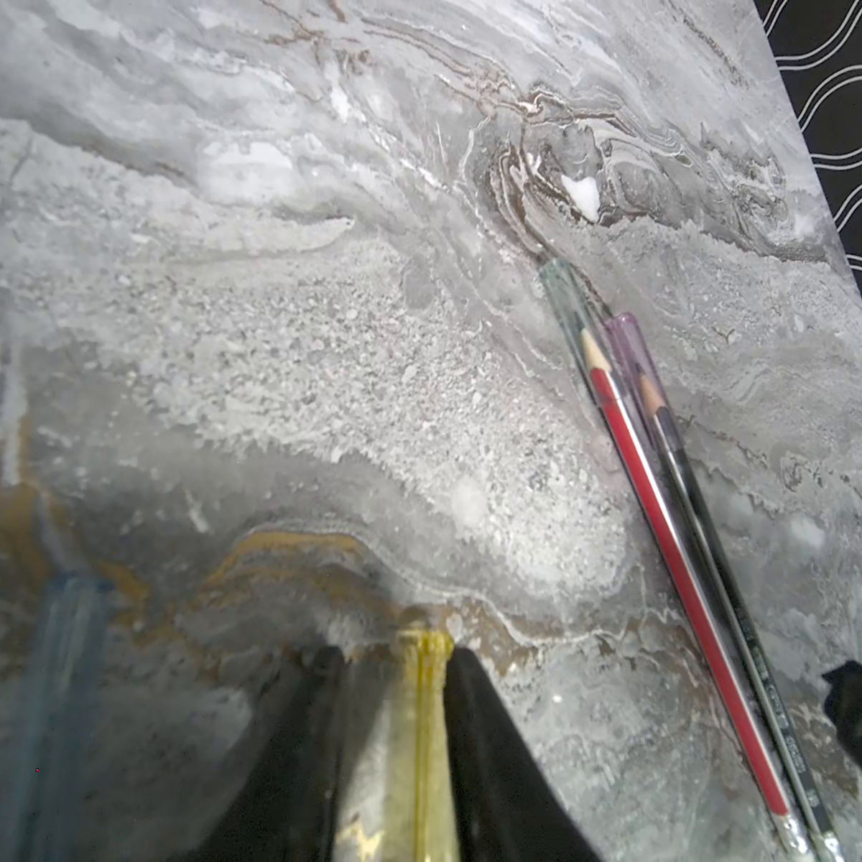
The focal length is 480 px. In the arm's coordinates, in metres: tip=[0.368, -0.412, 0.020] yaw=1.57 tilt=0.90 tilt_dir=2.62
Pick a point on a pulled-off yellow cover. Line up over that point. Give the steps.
Pulled-off yellow cover: pixel (423, 717)
Where the gripper would land: (389, 678)
Error right in the image ≈ 0.008 m
Error up in the image ≈ -0.008 m
Image right, in the arm's axes = (cos(yaw), sin(yaw)) = (cos(1.57), sin(1.57)) = (0.001, 1.000)
Image up, in the arm's axes = (-sin(yaw), cos(yaw)) = (-1.000, 0.001)
Move = error right * image right + error up * image up = 0.008 * (0.001, 1.000) + (-0.008) * (-1.000, 0.001) = (0.008, 0.008) m
New position = tip + move = (0.368, -0.412) + (0.008, 0.008) = (0.376, -0.404) m
Length of the move = sqrt(0.008^2 + 0.008^2) = 0.011 m
Lined up before moving (within 0.02 m)? 0.011 < 0.02, so yes
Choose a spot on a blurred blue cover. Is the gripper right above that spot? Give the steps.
Blurred blue cover: pixel (62, 672)
Where the gripper would land: (389, 678)
Error right in the image ≈ -0.057 m
Error up in the image ≈ 0.007 m
Image right, in the arm's axes = (cos(yaw), sin(yaw)) = (cos(1.57), sin(1.57)) = (0.001, 1.000)
Image up, in the arm's axes = (-sin(yaw), cos(yaw)) = (-1.000, 0.001)
Move = error right * image right + error up * image up = -0.057 * (0.001, 1.000) + 0.007 * (-1.000, 0.001) = (-0.007, -0.057) m
New position = tip + move = (0.368, -0.412) + (-0.007, -0.057) = (0.361, -0.469) m
Length of the move = sqrt((-0.007)^2 + (-0.057)^2) = 0.057 m
Lined up (within 0.02 m)? 0.057 >= 0.02, so no
